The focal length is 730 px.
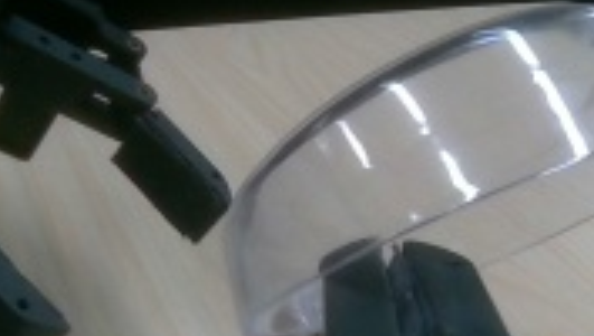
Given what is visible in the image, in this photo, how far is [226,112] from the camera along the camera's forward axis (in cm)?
43.4

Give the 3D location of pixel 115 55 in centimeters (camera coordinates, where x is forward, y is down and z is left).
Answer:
(24.6, -3.6, 5.9)

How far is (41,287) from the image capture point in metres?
0.295

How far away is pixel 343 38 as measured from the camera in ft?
1.800

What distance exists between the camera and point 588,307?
31.9 centimetres

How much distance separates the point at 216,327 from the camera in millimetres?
286

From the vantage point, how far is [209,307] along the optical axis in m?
0.295

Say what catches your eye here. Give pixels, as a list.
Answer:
- clear domed lid (471, 159)

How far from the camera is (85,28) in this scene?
9.52 inches

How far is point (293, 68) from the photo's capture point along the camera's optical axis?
495 mm
